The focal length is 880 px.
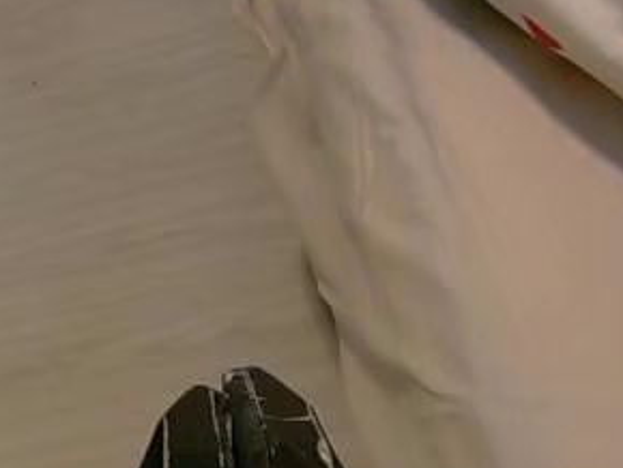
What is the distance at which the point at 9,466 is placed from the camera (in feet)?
2.510

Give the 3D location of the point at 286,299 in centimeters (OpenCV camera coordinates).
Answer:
(-2.4, 6.4, 84.9)

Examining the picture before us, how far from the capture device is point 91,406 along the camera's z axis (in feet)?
2.612

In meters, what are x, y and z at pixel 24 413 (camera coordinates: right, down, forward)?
(-0.272, 0.171, 0.798)

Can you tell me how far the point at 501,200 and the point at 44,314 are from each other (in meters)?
0.611

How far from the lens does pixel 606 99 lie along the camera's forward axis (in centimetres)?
39.7

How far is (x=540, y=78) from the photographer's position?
41.0 centimetres

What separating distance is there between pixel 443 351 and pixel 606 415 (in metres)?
0.063

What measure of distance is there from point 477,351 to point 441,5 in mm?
190

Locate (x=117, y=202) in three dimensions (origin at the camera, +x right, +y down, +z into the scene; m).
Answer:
(-0.215, -0.034, 0.963)

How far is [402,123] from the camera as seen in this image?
41.8 centimetres

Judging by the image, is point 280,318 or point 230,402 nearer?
point 230,402

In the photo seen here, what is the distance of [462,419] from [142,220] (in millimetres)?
660

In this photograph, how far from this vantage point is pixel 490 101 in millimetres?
409

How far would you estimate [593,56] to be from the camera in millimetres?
358

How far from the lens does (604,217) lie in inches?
14.26

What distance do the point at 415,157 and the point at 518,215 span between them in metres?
0.056

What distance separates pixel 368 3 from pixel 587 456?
0.846ft

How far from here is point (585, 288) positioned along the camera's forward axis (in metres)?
0.344

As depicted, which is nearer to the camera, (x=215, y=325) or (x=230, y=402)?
(x=230, y=402)
